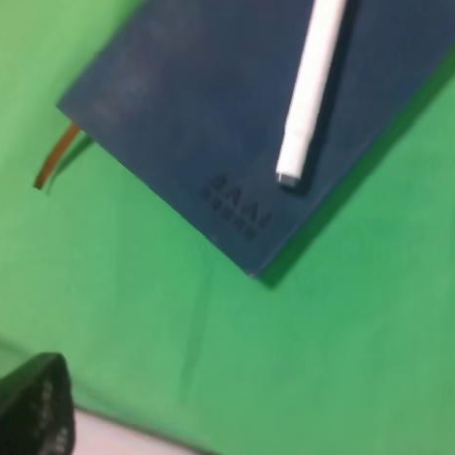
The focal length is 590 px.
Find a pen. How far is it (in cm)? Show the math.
Location: (319, 57)
Endpoints: (295, 82), (324, 89)
Apparent size = √((324 − 295)² + (89 − 82)²) = 30 px
Physical size ≈ 1.7 cm
Distance = focal length × physical size ÷ apparent size = 590 × 1.7 ÷ 30 = 33.4 cm
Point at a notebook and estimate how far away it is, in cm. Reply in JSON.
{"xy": [183, 96], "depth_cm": 34.4}
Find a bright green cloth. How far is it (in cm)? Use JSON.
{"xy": [386, 347], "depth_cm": 33.8}
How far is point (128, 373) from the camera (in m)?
0.345
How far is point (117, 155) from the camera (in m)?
0.344
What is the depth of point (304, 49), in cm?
34.1
